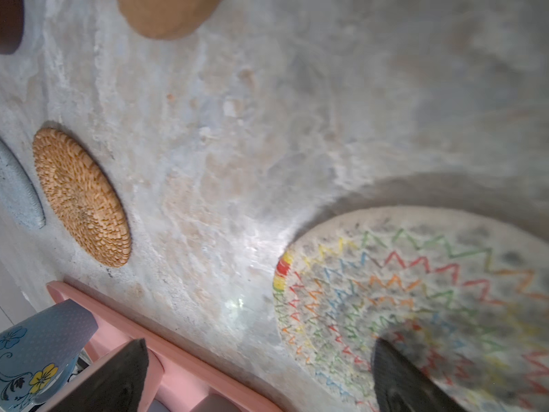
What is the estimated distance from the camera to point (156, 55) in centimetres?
9.3

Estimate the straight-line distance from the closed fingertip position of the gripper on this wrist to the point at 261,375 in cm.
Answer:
8.3

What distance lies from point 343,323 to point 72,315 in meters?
0.346

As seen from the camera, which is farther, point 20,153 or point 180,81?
point 20,153

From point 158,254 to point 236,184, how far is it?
0.092 metres

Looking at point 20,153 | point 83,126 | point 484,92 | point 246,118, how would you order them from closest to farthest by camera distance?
point 484,92 → point 246,118 → point 83,126 → point 20,153

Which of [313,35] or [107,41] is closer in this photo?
[313,35]

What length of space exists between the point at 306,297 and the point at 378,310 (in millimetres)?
28

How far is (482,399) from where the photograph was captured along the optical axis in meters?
0.082

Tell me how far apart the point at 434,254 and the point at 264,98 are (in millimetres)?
71

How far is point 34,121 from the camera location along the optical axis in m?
0.157

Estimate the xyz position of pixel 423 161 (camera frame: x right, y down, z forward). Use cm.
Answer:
(4.1, -1.1, 7.0)

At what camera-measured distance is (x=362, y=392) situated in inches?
4.17

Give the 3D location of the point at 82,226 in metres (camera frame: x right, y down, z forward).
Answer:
(-0.160, 0.016, 0.178)

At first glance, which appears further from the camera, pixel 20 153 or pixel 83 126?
pixel 20 153

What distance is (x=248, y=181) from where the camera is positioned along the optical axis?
97 millimetres

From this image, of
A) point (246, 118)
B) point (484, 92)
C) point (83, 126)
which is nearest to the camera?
point (484, 92)

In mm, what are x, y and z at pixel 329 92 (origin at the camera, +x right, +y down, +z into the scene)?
(16, -31, 73)

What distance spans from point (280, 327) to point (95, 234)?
0.531 ft

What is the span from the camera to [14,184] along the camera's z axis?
20.8 cm

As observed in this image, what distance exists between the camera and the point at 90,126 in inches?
5.13

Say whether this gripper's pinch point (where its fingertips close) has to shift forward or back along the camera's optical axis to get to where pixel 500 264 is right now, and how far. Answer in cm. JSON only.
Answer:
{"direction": "back", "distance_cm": 2.2}

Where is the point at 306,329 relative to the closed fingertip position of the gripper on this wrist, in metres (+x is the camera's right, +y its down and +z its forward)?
(0.025, -0.001, 0.019)

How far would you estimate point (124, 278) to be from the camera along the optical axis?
0.195 meters

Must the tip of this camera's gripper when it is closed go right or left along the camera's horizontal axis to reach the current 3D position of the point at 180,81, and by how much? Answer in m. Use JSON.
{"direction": "left", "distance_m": 0.028}

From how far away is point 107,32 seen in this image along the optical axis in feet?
0.325

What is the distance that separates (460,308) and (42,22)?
21.4cm
